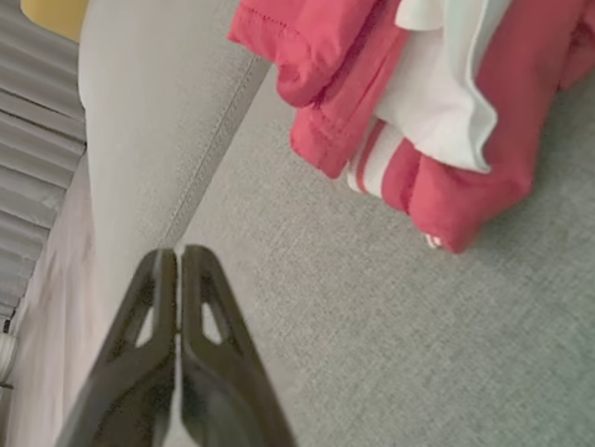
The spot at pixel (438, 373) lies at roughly 7.3 inches from the camera.
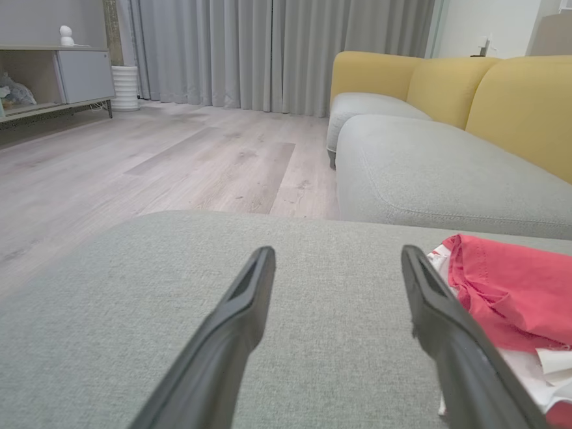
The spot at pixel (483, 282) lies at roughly 8.5 inches from the camera.
